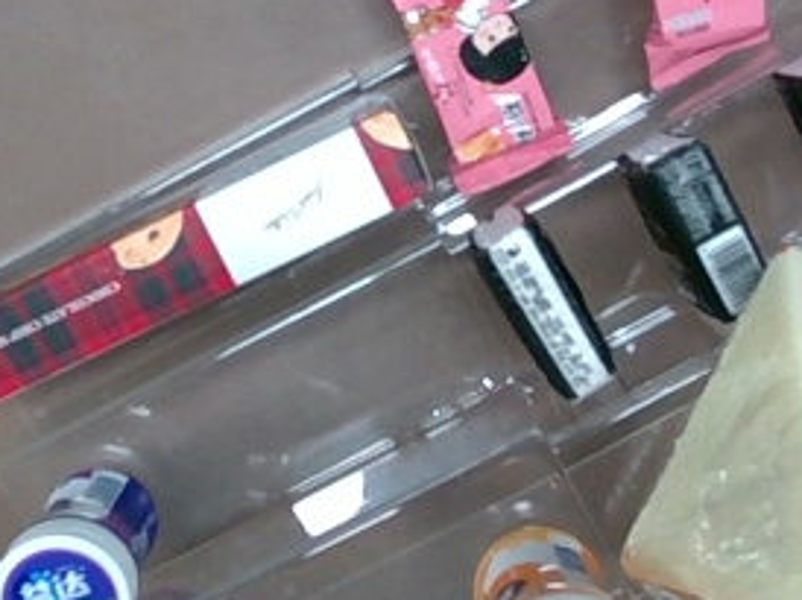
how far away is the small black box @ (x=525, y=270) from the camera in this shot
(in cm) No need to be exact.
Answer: Somewhere near 45 centimeters.
